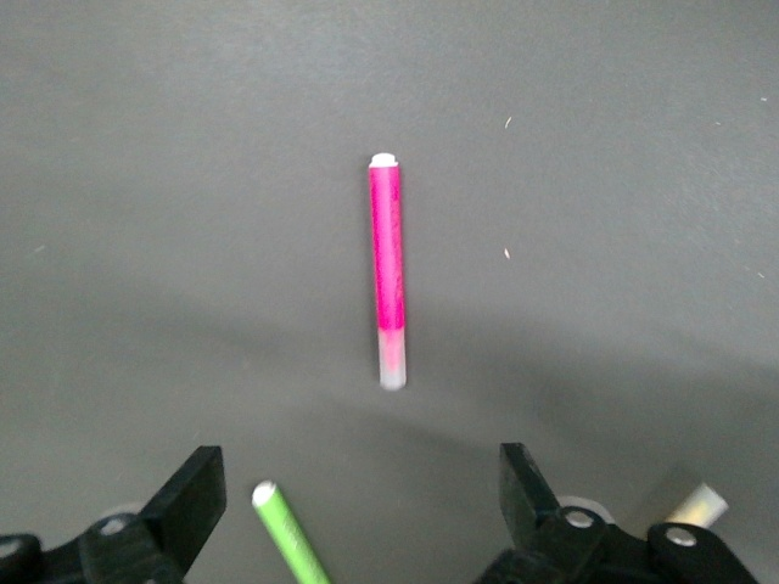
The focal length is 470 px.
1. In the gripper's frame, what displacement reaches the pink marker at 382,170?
right 0.2 inches, up 4.8 inches and forward 3.9 inches
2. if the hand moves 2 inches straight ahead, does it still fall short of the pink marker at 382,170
yes
